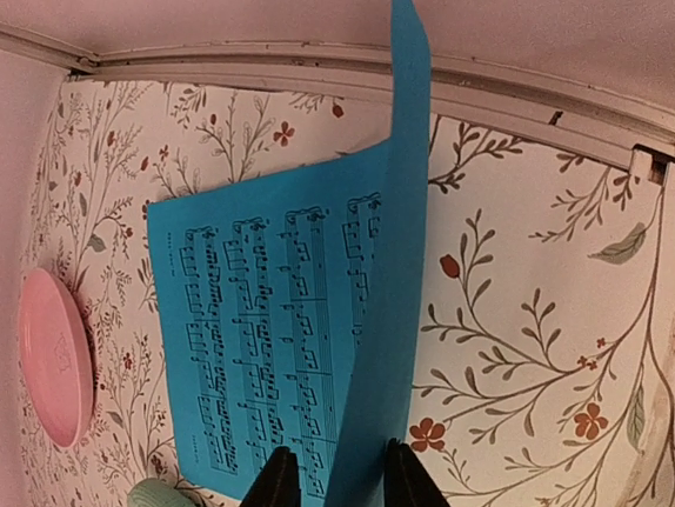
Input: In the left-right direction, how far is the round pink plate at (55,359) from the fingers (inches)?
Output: left: 12.6 inches
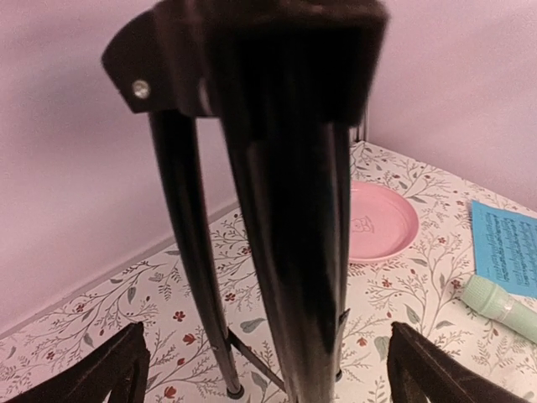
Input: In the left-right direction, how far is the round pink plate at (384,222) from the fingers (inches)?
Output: right: 7.7 inches
